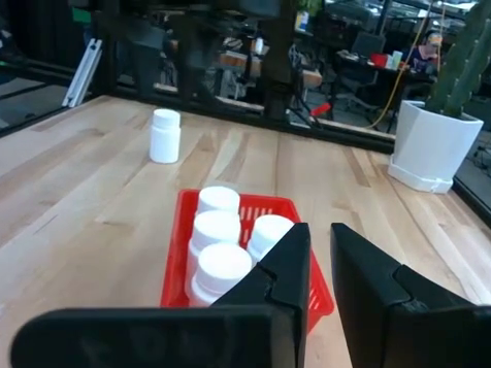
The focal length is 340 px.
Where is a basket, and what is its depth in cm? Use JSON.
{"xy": [257, 205], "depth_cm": 35.0}
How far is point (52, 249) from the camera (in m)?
0.299
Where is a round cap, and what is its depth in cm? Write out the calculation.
Pixel: (218, 197)
Endpoints: (199, 199), (239, 199)
Apparent size = 239 − 199 = 40 px
Physical size ≈ 3.5 cm
Depth = focal length × physical size / apparent size = 340 × 3.5 / 40 = 29.8 cm
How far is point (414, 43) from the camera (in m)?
3.447
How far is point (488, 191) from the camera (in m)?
3.120
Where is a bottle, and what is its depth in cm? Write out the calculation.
Pixel: (225, 259)
Endpoints: (189, 297), (240, 247)
Apparent size = √((240 − 189)² + (297 − 247)²) = 71 px
Physical size ≈ 4.7 cm
Depth = focal length × physical size / apparent size = 340 × 4.7 / 71 = 22.5 cm
